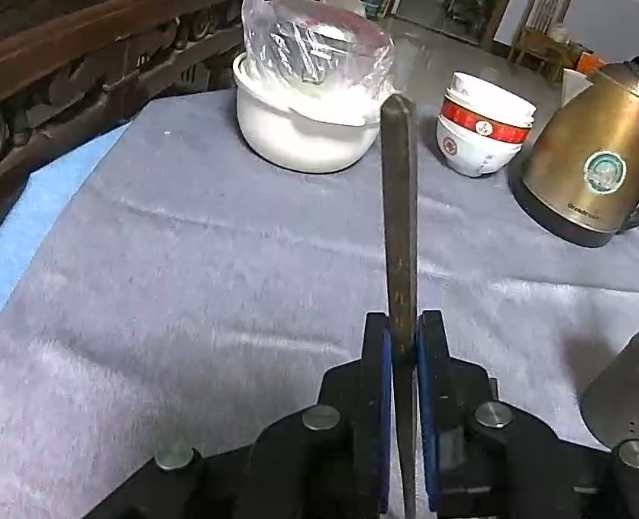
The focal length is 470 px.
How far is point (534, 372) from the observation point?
342 mm

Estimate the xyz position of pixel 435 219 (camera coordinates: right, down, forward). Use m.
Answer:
(0.120, -0.041, 0.473)

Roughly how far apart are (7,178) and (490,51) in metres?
4.635

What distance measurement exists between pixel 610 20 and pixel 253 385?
4925mm

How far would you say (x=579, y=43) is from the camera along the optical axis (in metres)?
3.736

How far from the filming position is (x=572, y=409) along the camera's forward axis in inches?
12.54

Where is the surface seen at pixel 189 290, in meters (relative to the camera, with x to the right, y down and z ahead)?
(-0.094, 0.024, 0.331)

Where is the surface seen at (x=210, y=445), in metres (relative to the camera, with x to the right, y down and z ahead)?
(-0.065, 0.107, 0.251)

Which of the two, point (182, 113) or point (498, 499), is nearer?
point (498, 499)

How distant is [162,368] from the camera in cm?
28.0

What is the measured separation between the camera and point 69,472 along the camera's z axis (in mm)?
212

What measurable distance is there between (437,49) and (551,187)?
11.629 ft

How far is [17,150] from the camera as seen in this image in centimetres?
35.5

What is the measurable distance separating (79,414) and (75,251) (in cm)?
13.4

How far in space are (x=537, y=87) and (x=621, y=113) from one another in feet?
12.125

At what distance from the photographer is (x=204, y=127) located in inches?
19.65

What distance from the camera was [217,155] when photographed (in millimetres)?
467

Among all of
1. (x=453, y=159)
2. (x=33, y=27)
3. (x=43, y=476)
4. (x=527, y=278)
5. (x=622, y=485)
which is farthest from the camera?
(x=453, y=159)

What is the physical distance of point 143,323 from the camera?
0.982ft

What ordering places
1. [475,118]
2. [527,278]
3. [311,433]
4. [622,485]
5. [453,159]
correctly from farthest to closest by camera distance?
1. [453,159]
2. [475,118]
3. [527,278]
4. [311,433]
5. [622,485]

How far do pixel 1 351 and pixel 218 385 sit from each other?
0.146m

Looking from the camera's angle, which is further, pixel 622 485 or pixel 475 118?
pixel 475 118

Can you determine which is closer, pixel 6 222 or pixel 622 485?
pixel 622 485
